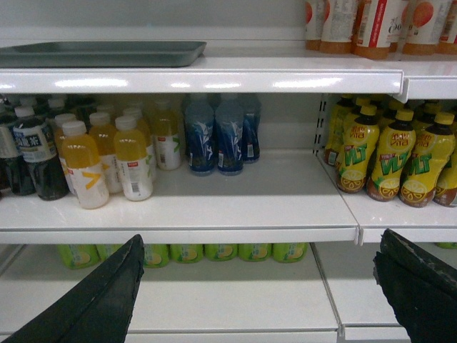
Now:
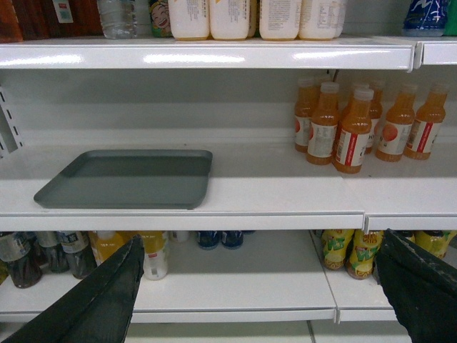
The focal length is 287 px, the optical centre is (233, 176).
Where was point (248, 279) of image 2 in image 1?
[250, 201]
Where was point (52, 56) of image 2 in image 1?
out of view
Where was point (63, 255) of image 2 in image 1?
[26, 171]
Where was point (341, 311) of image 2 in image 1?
[365, 230]
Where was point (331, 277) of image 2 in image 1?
[349, 199]
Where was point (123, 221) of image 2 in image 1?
[87, 79]
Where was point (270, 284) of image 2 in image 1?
[276, 205]
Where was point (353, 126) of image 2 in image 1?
out of view
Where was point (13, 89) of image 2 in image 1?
out of view
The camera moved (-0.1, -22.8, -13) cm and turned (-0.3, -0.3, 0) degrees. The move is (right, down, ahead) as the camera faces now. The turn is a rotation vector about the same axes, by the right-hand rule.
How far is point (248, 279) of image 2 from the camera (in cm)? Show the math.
Match in image 1: (250, 201)
Lens distortion: small
With the camera's turn undone = (250, 201) rotated by (0.3, 0.3, 0) degrees = (252, 199)
Disparity in y = 199 - 279 = -80 px
Pixels from centre = 199 - 176 = 23 px
Depth = (focal length * move down - pixels from centre * move ahead) / disparity = (287 * (-22.8) - 23 * (-13)) / (-80) = (-6543.6 - (-299)) / (-80) = -6244.6 / (-80) = 78.1 cm
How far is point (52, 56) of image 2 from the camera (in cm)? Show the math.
Match in image 1: out of view, so can't triangulate
Estimated depth: about 39.0 cm
